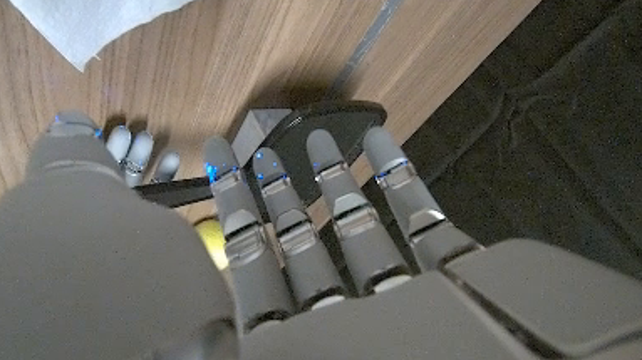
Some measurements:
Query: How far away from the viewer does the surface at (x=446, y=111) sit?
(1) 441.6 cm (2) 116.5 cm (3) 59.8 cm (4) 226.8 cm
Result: 3
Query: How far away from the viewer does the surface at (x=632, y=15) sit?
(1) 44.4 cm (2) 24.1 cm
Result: 1
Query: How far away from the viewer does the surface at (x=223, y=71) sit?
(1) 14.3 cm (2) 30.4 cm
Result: 2
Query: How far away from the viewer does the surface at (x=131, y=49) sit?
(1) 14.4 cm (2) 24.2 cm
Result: 2
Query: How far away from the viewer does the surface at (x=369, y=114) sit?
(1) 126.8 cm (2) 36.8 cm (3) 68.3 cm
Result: 2
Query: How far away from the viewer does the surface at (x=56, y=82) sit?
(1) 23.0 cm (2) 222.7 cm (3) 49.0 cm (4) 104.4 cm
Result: 1
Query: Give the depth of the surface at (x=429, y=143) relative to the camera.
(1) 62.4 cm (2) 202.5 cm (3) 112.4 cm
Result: 1
